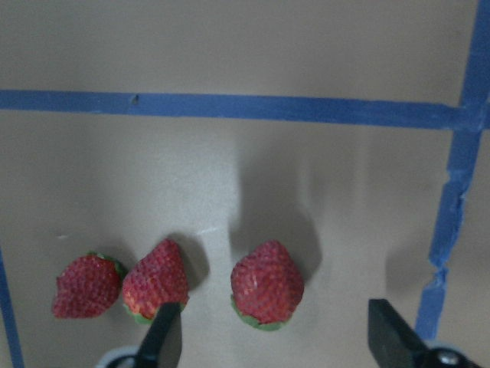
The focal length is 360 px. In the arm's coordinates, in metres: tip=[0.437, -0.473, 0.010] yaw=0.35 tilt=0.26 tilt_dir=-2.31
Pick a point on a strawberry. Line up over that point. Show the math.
Strawberry: pixel (155, 283)
Spot straight below the gripper: (273, 313)
Error right in the picture ~ -0.051 m
Error up in the picture ~ 0.014 m
Picture right, in the arm's axes = (cos(yaw), sin(yaw)) = (cos(0.35), sin(0.35)) = (0.939, 0.343)
Picture up, in the arm's axes = (-sin(yaw), cos(yaw)) = (-0.343, 0.939)
Move = error right * picture right + error up * picture up = -0.051 * (0.939, 0.343) + 0.014 * (-0.343, 0.939) = (-0.053, -0.004) m
New position = tip + move = (0.437, -0.473) + (-0.053, -0.004) = (0.384, -0.477) m
Length of the move = sqrt((-0.053)**2 + (-0.004)**2) = 0.053 m
Lined up before moving (within 0.02 m)? 0.053 >= 0.02, so no
